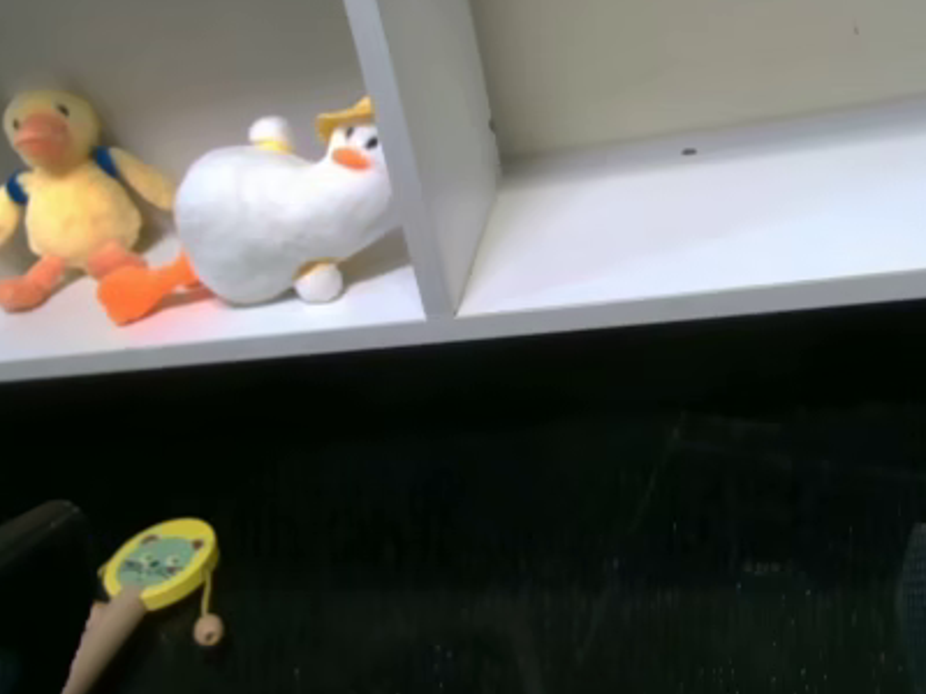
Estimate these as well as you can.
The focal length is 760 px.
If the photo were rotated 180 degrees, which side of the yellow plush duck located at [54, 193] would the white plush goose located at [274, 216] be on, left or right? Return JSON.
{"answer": "left"}

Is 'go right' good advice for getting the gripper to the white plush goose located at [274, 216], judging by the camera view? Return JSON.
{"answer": "no"}

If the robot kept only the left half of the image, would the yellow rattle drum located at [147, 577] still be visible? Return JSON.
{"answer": "yes"}

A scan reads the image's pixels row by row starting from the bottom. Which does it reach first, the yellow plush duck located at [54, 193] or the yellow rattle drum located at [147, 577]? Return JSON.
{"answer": "the yellow rattle drum"}

